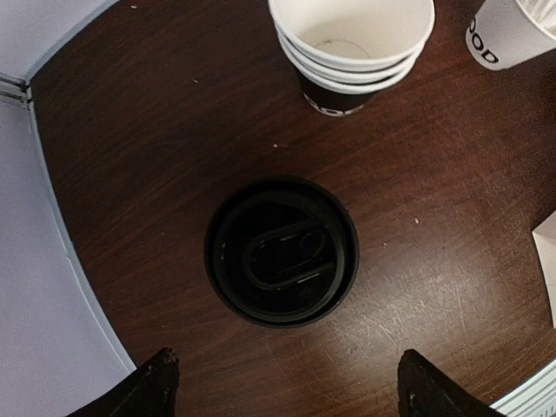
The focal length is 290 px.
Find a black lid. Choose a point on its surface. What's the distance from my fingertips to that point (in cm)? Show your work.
Where the fingertips would meet: at (288, 368), depth ≈ 9.3 cm
Black lid: at (282, 252), depth ≈ 15.2 cm
Forward = object depth - fingertip depth = 15.2 - 9.3 = 5.9 cm
Right of the fingertips ≈ -0.2 cm
Down from the fingertips ≈ -3.5 cm
Straight-line distance = sqrt(forward^2 + right^2 + down^2) = sqrt(5.9^2 + (-0.2)^2 + (-3.5)^2) = 6.9 cm
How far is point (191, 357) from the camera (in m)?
0.29
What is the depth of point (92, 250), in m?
0.29
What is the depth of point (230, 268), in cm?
15.4
